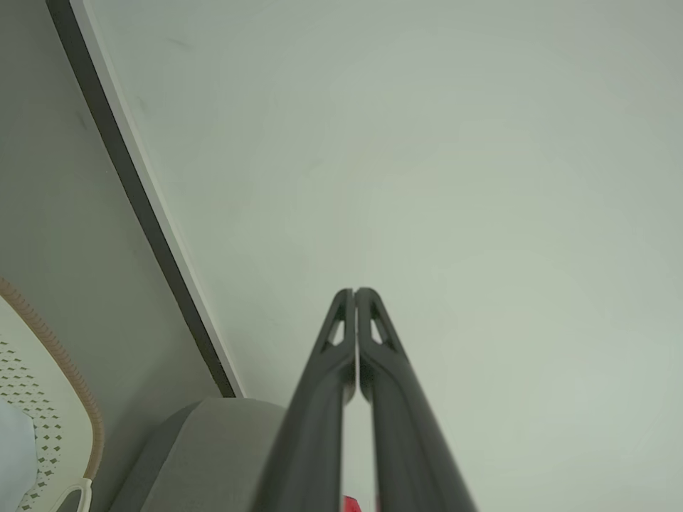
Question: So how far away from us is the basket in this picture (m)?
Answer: 0.364

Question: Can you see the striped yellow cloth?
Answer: No

